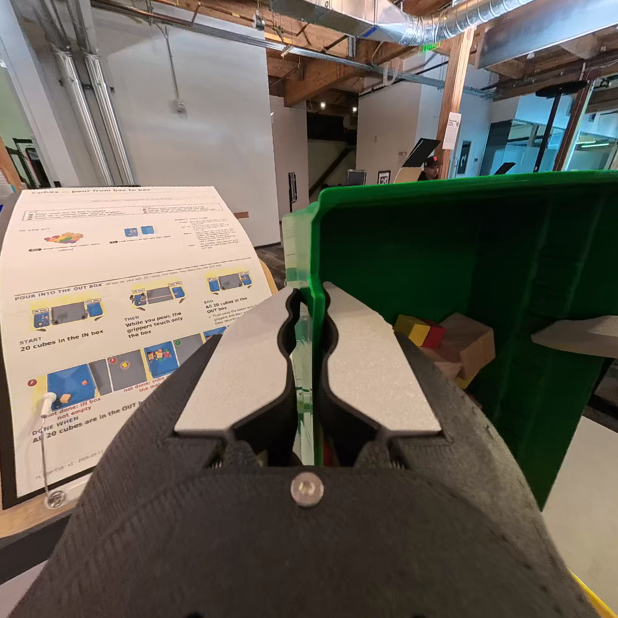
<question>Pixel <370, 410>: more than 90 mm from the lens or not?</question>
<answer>Nope</answer>
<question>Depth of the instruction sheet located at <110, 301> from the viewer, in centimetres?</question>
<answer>~30.3 cm</answer>
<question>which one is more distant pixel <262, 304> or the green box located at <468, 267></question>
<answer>The green box located at <468, 267></answer>
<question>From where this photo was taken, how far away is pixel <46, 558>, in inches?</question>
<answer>~12.7 in</answer>
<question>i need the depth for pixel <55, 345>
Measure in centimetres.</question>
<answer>~26.9 cm</answer>
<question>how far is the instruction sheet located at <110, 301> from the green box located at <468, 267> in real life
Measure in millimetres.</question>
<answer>~385 mm</answer>
